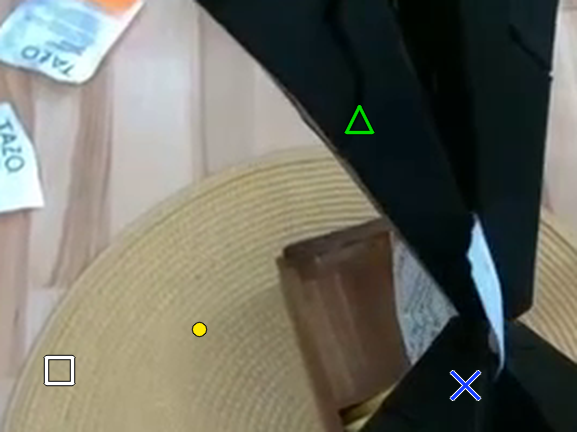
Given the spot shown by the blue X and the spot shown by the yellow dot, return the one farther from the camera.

the spot shown by the yellow dot

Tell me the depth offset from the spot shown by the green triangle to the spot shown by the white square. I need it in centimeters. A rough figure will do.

~33 cm

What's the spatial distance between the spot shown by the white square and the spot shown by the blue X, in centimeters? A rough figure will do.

~37 cm

